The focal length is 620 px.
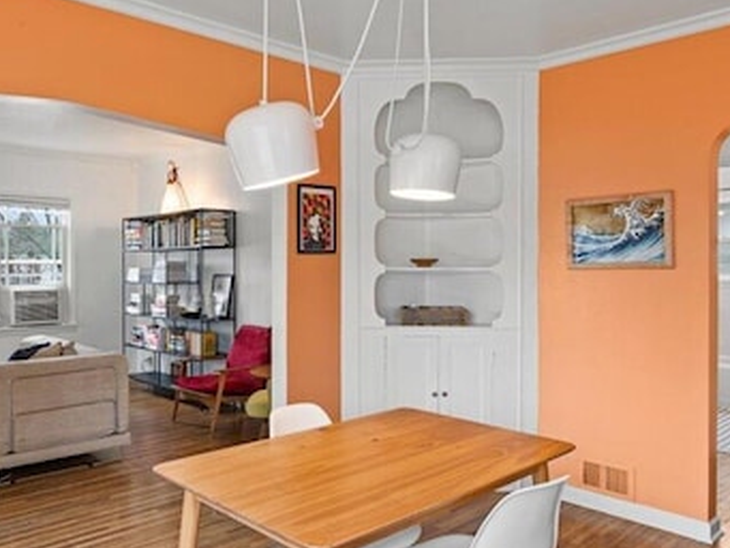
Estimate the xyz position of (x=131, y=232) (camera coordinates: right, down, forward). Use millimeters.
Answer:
(-2667, -476, 6809)

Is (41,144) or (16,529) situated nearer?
(16,529)

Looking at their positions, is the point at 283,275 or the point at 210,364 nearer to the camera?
the point at 283,275

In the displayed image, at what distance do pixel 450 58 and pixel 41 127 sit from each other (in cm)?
372

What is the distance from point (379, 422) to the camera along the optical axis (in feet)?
8.62

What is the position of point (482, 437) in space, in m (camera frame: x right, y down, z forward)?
(0.43, 0.62, 2.42)

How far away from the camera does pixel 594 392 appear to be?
371 cm

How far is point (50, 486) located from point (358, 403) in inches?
77.7

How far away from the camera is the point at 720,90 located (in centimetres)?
329

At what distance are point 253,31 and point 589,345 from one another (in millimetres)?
2581

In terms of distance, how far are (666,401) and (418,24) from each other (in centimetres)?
237

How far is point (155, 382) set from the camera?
20.3ft

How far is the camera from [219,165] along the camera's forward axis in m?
6.21

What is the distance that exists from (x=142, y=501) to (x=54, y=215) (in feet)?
14.2

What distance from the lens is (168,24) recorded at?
298 centimetres

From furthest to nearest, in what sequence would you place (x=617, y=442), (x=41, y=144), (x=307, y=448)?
(x=41, y=144) → (x=617, y=442) → (x=307, y=448)

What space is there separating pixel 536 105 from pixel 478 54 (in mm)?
478

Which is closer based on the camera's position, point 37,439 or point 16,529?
point 16,529

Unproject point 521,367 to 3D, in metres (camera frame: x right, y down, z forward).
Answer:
(0.93, 0.57, 3.92)

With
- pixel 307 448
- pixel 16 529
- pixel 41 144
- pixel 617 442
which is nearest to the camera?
pixel 307 448

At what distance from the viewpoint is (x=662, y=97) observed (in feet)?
11.4

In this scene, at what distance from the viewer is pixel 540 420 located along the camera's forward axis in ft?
12.8

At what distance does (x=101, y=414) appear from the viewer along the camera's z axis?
4064 mm
